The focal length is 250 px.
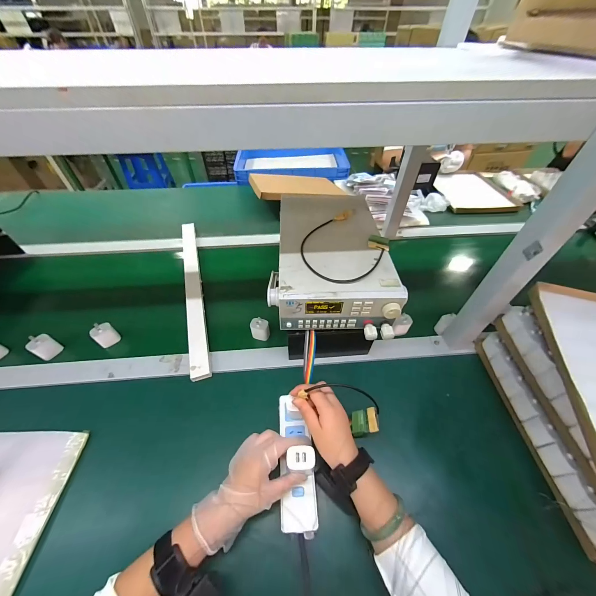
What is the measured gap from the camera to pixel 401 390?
51.2cm

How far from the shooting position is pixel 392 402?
512mm

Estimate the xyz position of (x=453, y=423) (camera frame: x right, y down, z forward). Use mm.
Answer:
(300, 241, 483)

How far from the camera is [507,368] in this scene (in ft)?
1.595

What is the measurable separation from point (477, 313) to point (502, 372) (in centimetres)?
13.1

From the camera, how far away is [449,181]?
1.157m

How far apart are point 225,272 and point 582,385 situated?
93.8cm

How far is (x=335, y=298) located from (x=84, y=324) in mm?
581

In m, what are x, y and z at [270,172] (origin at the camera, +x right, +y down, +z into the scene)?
(-0.122, -0.563, 1.119)

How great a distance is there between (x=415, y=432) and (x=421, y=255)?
0.827 metres

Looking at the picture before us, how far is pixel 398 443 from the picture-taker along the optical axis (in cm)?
45.8

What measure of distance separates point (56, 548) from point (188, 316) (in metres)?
0.410

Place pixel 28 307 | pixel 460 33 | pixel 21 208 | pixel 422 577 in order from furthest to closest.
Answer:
pixel 21 208, pixel 28 307, pixel 460 33, pixel 422 577

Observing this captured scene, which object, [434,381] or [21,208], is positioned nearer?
[434,381]

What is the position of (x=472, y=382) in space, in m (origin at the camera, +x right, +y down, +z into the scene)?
(0.364, 0.177, 0.521)

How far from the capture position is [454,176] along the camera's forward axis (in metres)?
1.169

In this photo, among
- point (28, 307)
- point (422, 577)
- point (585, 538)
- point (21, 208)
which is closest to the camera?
point (422, 577)

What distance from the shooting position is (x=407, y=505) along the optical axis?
405 millimetres

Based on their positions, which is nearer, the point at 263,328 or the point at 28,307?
the point at 263,328

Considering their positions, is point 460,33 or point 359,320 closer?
point 359,320

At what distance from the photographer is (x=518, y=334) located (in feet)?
1.531

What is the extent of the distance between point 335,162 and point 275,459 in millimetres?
1330

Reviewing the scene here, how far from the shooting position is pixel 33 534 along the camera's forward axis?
361 millimetres
